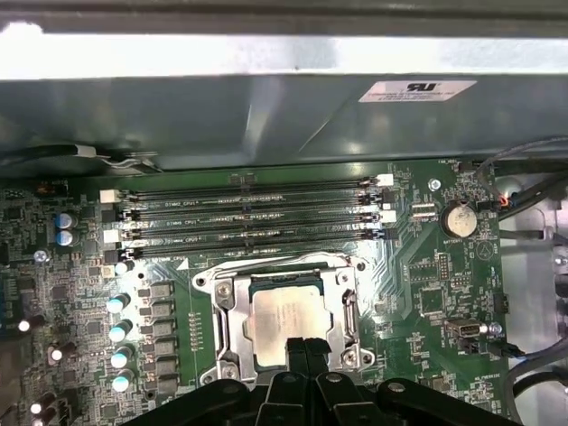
Let me know the depth of the point at [339, 46].

About 6.1 cm.

Let me know the depth of the point at [426, 330].

About 22.1 cm.

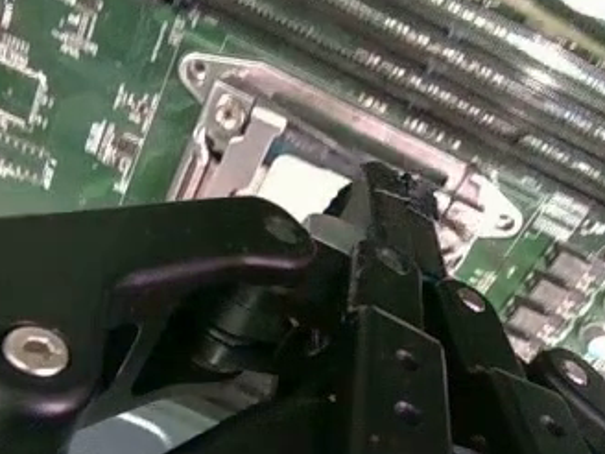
Let me know the depth of the point at [441, 288].

About 12.7 cm.

Let me know the depth of the point at [231, 281].

About 10.1 cm.

